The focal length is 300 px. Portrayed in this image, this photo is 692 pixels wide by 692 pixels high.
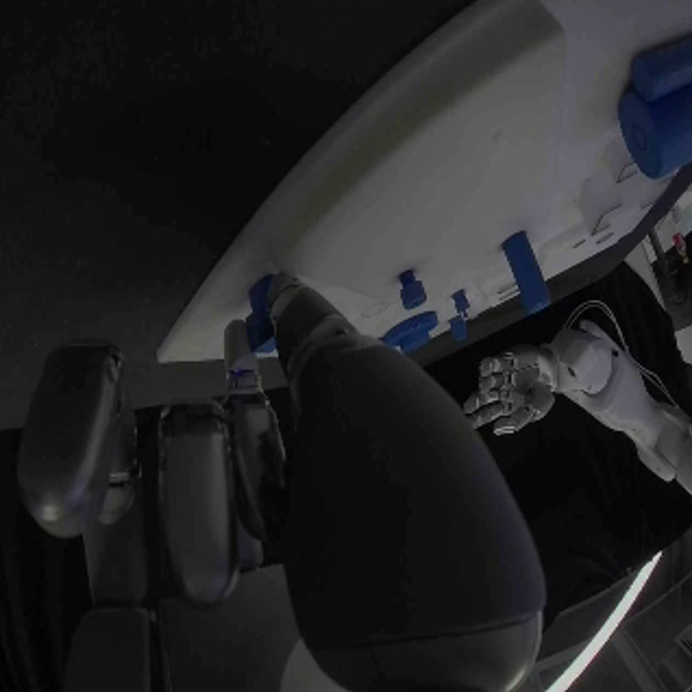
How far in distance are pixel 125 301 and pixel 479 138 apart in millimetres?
143

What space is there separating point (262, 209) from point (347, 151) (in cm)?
3.4

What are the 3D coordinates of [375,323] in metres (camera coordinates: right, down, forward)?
(0.027, -0.017, 0.265)

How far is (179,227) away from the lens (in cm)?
8.7

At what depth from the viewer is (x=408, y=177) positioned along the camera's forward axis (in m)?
0.09

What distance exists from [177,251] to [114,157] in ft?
0.14

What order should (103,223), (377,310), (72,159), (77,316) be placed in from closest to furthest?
(72,159) → (103,223) → (77,316) → (377,310)

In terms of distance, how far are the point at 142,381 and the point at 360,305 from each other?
169mm

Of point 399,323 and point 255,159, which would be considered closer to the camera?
point 255,159

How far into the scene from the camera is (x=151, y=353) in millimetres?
154

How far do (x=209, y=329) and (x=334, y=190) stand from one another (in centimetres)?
10.2

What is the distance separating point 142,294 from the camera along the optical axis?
0.351 feet

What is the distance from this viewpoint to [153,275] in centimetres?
10.1

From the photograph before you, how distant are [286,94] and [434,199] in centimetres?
5.9

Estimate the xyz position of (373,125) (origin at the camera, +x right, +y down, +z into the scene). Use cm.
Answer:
(0.9, -4.9, 7.4)

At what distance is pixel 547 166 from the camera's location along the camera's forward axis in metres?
0.10

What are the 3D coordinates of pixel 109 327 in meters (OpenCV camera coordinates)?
(-0.113, -0.010, 0.112)

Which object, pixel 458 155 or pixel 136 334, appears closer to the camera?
pixel 458 155

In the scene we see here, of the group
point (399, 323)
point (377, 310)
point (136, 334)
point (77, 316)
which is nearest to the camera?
point (77, 316)

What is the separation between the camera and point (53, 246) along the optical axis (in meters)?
0.06

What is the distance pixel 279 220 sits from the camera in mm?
96

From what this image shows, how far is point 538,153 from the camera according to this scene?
0.09 metres

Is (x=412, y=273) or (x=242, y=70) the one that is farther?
(x=412, y=273)
